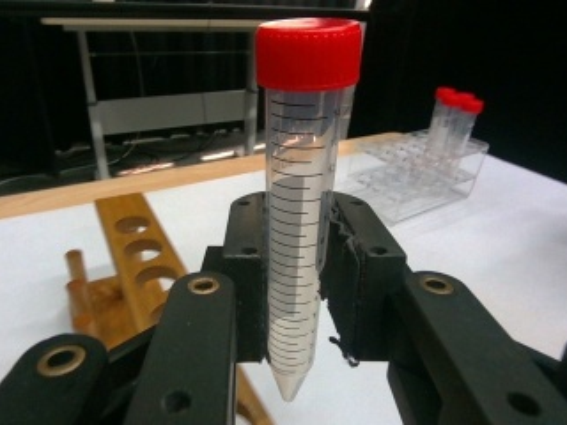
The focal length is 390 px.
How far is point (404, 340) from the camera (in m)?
0.071
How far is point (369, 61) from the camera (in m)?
1.524
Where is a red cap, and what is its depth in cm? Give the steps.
Pixel: (309, 48)
Edge pixels: (256, 54), (360, 54)
Apparent size = 360 − 256 = 104 px
Physical size ≈ 1.8 cm
Distance = focal length × physical size ÷ apparent size = 390 × 1.8 ÷ 104 = 6.8 cm
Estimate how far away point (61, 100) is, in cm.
200.0
